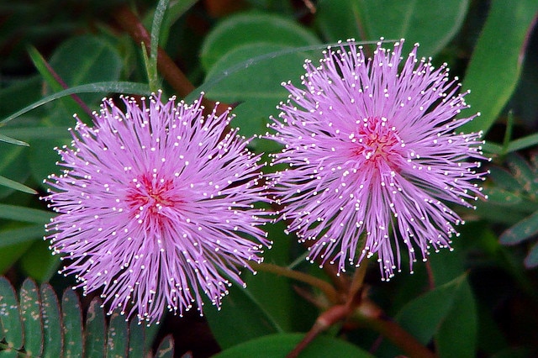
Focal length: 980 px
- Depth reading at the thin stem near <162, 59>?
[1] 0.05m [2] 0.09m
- 2
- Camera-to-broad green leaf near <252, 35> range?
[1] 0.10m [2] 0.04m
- 1
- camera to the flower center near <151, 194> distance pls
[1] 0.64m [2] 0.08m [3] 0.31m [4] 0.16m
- 2
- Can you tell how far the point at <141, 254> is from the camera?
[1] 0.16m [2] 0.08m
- 2
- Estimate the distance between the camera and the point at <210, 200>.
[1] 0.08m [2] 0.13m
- 1
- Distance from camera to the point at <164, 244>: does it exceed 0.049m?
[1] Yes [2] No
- 1
